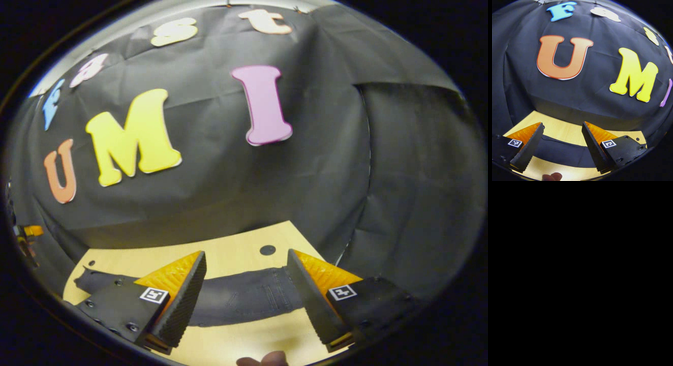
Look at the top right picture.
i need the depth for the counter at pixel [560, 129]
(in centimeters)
About 43.4cm from the camera.

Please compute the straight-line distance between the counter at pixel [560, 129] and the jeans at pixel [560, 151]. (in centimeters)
About 16.9cm.

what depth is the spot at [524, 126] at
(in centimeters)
36.1cm, roughly.

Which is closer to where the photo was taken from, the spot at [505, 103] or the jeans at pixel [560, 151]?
The jeans at pixel [560, 151] sits closer.

